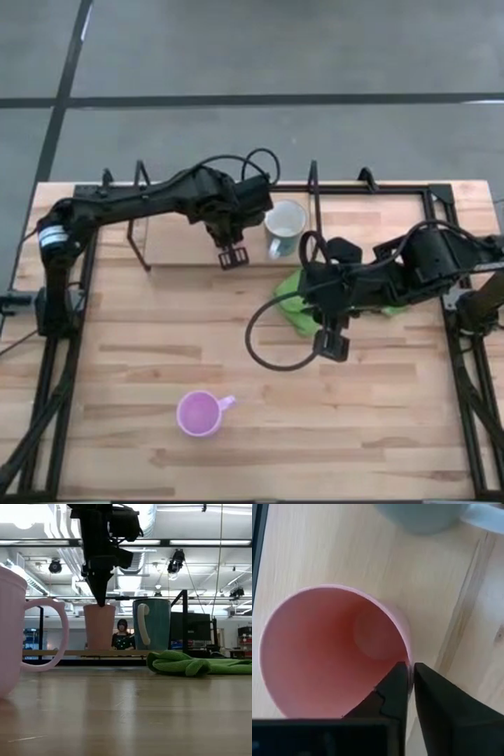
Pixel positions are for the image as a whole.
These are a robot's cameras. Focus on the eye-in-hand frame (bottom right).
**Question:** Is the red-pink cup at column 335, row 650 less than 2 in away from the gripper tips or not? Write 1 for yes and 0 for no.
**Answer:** 0

